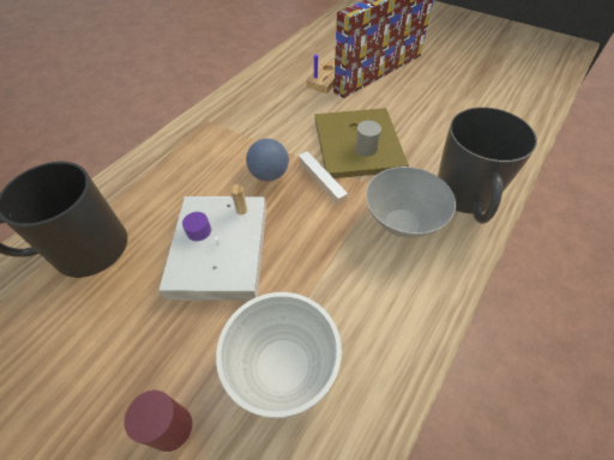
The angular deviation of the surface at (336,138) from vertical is 90 deg.
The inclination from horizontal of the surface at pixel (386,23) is 90 deg.
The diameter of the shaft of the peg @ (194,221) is 3 centimeters.
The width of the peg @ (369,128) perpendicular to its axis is 3 centimeters.
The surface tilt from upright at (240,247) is 90 deg.
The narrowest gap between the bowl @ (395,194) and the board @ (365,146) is 5 centimeters.
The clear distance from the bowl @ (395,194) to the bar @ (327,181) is 4 centimeters.
